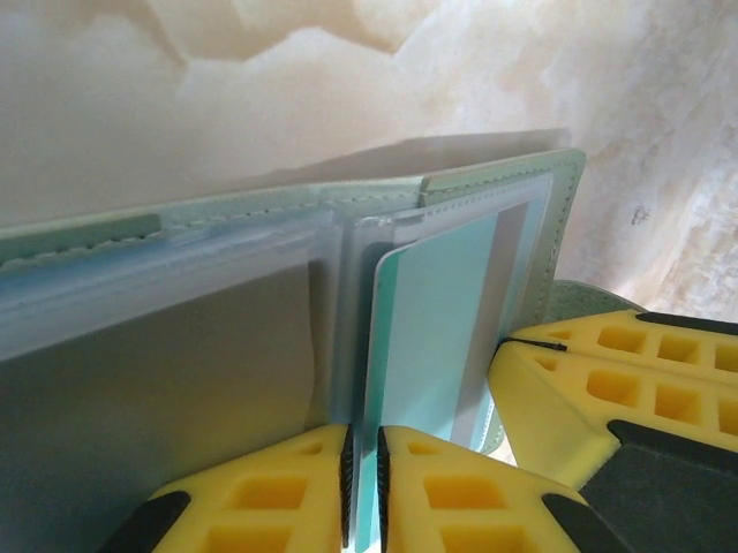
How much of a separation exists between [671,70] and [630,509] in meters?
0.128

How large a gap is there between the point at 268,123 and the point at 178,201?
0.056 feet

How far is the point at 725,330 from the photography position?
0.110 meters

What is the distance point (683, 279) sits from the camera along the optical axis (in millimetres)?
243

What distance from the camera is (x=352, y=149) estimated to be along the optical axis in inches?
3.01

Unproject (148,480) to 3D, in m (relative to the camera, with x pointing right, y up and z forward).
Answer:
(-0.033, -0.031, 0.069)

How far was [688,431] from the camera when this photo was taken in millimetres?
87

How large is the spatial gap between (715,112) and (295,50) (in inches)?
7.36

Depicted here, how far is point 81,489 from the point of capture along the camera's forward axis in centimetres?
6.3

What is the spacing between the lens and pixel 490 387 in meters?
0.127

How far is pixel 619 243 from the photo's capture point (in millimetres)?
166

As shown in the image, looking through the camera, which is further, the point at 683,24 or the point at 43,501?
the point at 683,24

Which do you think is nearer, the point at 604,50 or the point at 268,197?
the point at 268,197

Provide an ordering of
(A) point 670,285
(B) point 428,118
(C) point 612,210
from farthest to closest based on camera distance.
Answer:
1. (A) point 670,285
2. (C) point 612,210
3. (B) point 428,118

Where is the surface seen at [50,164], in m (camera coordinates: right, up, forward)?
(-0.036, 0.013, 0.051)

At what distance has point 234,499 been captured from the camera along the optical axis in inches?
2.63

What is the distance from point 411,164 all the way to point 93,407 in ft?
0.213

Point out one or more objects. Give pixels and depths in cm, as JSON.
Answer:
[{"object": "teal credit card", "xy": [432, 334], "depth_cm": 10.4}]
